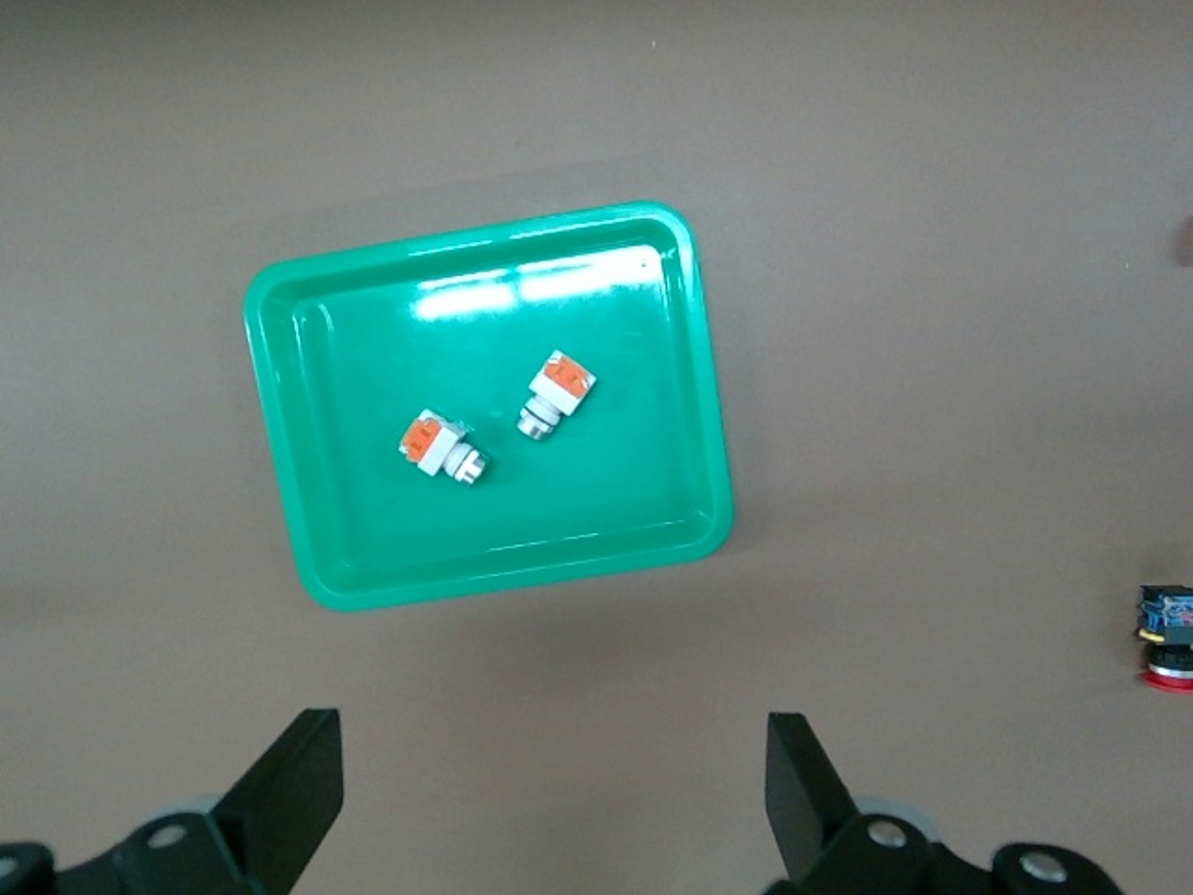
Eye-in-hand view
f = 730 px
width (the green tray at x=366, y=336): 32.7 centimeters.
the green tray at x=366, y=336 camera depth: 55.1 centimeters.
